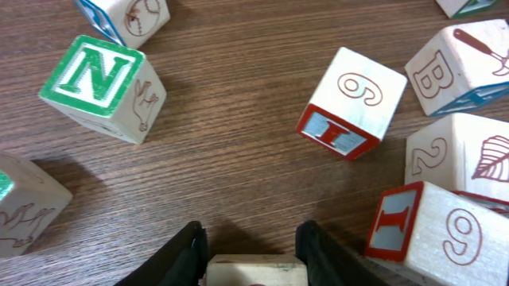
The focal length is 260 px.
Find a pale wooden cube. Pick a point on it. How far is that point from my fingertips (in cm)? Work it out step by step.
Where the fingertips would meet: at (252, 234), depth ≈ 9.5 cm
Pale wooden cube: at (351, 108), depth ≈ 9.5 cm
Ahead = object depth - fingertip depth = 9.5 - 9.5 = 0.0 cm
Right of the fingertips ≈ 3.7 cm
Down from the fingertips ≈ -4.7 cm
Distance = √(ahead² + right² + down²) = √(0.0² + 3.7² + (-4.7)²) = 6.0 cm
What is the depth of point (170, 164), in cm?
11.6
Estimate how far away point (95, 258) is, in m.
0.103
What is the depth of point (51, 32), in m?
0.137
